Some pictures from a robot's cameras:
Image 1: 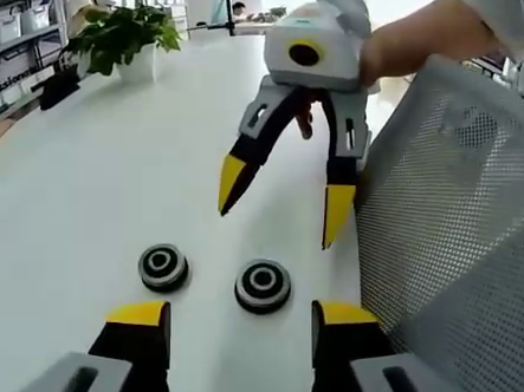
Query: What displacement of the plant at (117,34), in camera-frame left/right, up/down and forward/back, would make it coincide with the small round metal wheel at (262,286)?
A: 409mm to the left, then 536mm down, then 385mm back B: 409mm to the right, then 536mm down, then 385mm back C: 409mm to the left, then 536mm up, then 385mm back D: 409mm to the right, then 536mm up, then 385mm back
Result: B
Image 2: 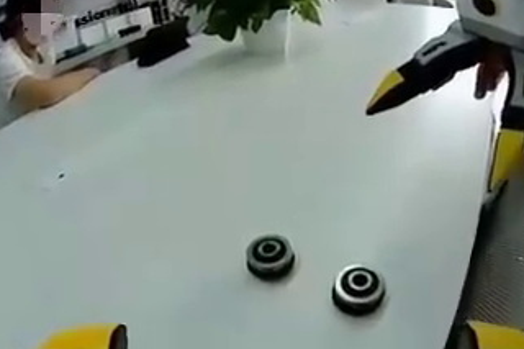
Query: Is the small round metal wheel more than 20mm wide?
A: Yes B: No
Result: A
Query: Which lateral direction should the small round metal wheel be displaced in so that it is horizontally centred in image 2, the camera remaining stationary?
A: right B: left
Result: B
